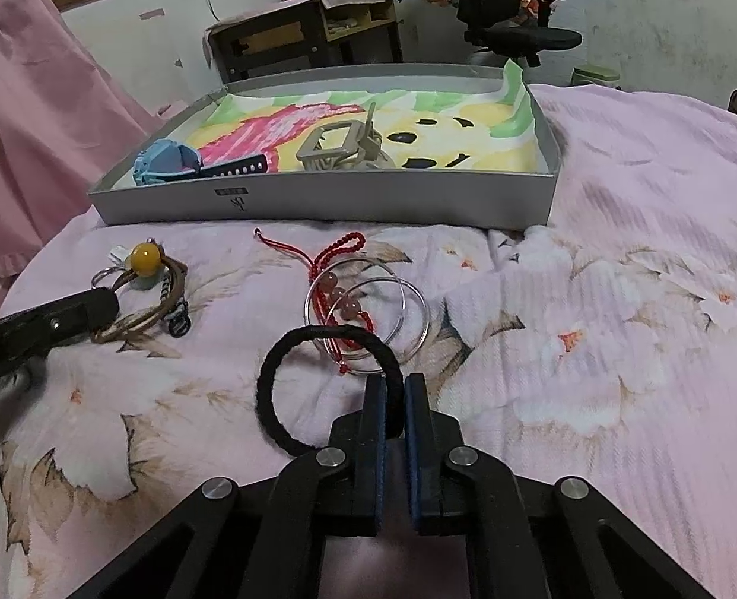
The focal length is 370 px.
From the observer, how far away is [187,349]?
0.478 feet

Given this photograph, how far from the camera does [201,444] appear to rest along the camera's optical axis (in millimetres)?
113

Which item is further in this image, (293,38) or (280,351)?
(293,38)

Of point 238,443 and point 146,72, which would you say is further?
point 146,72

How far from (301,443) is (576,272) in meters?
0.128

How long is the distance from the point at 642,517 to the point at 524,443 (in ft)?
0.153

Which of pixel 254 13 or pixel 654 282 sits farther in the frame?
pixel 254 13

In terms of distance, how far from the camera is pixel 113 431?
10.6cm

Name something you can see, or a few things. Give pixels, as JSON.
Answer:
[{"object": "red string bracelet", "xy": [316, 268]}, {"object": "bead bracelet", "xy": [143, 255]}, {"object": "black hair tie", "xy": [267, 384]}]

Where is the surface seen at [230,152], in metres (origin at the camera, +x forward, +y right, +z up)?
(0.300, -0.128, 0.134)

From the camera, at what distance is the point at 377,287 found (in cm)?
16.4

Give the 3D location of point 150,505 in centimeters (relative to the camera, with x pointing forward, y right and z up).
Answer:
(9.0, -7.3, -6.8)

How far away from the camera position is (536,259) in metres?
0.139

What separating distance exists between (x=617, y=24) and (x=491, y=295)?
227.0 cm

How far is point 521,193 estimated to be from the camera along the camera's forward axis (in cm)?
16.4

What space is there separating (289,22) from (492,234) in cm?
102.4

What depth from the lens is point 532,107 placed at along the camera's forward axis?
237 mm

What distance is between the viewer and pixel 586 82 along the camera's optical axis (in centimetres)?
138.2
